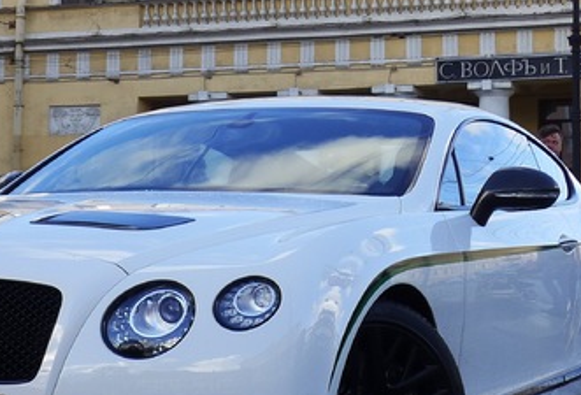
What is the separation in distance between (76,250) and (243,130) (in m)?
1.58

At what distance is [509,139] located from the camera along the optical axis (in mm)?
6581

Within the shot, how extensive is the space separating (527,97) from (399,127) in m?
30.4

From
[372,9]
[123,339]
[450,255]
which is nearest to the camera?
[123,339]

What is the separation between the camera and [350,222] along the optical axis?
4.78 m

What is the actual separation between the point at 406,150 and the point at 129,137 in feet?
3.79

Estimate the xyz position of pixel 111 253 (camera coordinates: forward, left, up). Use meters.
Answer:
(4.31, 0.49, -0.15)

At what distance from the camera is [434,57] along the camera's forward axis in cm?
3429

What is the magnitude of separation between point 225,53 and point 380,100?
29732 mm

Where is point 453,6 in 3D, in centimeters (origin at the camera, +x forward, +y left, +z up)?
(3411, -351, 412)

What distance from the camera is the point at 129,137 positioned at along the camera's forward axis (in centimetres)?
610

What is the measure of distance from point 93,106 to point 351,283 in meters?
32.7

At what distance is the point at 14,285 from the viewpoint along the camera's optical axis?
13.9 feet

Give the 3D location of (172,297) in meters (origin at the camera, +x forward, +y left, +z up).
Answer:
(4.22, 0.32, -0.27)

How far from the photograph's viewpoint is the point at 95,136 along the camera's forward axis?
6.31m

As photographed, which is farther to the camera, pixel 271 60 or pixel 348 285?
pixel 271 60

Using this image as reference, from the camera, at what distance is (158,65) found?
36.2m

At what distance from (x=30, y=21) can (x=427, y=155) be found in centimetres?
3259

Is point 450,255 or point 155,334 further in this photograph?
point 450,255

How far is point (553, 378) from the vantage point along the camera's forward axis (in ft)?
19.6

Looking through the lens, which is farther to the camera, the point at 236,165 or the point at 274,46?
the point at 274,46

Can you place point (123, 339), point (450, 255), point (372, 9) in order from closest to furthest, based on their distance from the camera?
point (123, 339) < point (450, 255) < point (372, 9)

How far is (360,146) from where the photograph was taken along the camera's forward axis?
5624 mm
